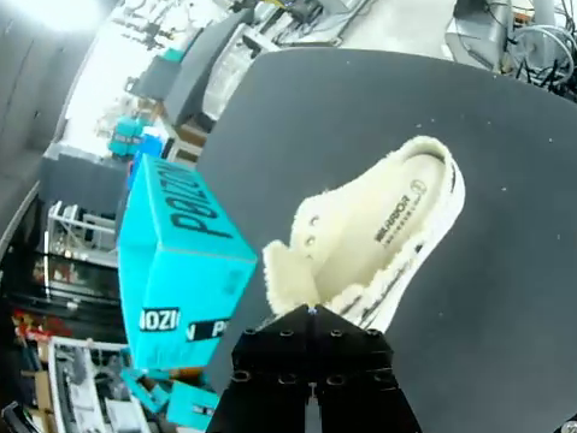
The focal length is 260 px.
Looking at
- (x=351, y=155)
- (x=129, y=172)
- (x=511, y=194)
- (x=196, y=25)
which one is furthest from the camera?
(x=196, y=25)

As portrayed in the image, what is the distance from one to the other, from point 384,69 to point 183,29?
4703mm

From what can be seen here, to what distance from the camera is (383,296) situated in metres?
0.15

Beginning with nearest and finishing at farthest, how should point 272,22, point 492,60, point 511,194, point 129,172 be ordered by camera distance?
point 511,194 → point 492,60 → point 129,172 → point 272,22

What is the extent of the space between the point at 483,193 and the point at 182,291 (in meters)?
0.38

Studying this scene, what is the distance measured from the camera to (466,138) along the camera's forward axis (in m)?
0.20

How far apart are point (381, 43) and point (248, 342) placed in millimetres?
1689

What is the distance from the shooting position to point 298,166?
36.8 centimetres

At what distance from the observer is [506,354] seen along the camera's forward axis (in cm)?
13.2

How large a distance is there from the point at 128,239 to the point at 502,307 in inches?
31.41

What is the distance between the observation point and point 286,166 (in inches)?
15.24

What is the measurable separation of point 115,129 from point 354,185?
1.87 meters

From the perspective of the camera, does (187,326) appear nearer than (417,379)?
No

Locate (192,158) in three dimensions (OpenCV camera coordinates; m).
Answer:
(-0.529, -0.316, 1.297)

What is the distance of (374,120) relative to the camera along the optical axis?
0.29 meters

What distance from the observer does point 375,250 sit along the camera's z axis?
223mm

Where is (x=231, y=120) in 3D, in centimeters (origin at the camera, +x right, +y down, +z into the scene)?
(-14.1, -23.2, 58.0)

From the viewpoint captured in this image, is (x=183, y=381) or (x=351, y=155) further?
(x=183, y=381)

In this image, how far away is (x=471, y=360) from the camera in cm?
15.5

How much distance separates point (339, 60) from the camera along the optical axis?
36.2 centimetres

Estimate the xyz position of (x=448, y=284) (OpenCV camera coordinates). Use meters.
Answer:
(0.144, 0.062, 0.192)

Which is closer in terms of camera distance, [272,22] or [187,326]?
[187,326]

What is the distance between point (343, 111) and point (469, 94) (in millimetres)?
174
